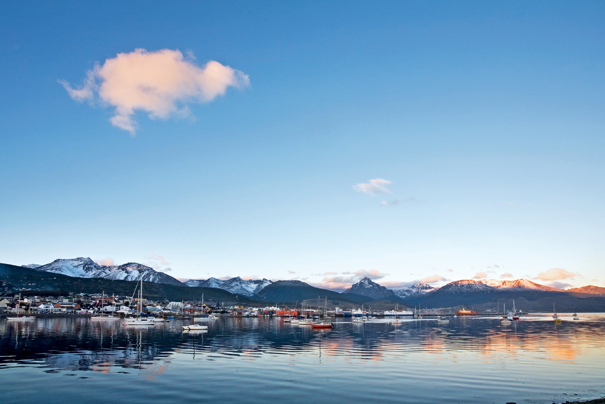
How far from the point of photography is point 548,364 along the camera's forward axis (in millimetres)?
46031

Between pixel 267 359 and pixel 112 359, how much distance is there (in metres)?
17.3

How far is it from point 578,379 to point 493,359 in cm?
1391

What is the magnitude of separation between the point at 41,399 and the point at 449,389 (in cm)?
2834

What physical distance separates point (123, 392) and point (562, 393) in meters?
31.3

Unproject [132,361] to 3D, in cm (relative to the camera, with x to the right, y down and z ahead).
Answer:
(-1825, 1711, 4509)

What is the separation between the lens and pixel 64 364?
41.9 meters

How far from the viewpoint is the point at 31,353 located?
50562 mm

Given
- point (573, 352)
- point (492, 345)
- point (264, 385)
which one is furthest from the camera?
point (492, 345)

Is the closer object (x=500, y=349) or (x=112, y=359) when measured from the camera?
(x=112, y=359)

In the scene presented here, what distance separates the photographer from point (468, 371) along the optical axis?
1594 inches

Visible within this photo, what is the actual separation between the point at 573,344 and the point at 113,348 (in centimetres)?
7372

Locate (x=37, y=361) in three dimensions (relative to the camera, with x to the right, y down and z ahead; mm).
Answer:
(-27318, 16478, 43344)

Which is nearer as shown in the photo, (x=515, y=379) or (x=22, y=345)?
(x=515, y=379)

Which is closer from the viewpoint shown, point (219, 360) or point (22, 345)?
point (219, 360)

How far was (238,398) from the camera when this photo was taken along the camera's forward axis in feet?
91.7

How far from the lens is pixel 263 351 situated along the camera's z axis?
58.8 m

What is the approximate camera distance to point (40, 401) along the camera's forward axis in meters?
26.7

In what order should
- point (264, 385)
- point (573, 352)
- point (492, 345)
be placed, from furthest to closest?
point (492, 345) → point (573, 352) → point (264, 385)

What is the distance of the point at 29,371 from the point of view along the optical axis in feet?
122

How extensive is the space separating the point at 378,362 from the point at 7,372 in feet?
117

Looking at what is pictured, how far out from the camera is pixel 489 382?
34.4 metres

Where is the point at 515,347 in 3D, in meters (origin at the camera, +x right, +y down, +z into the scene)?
(34.16, 23.22, 67.19)
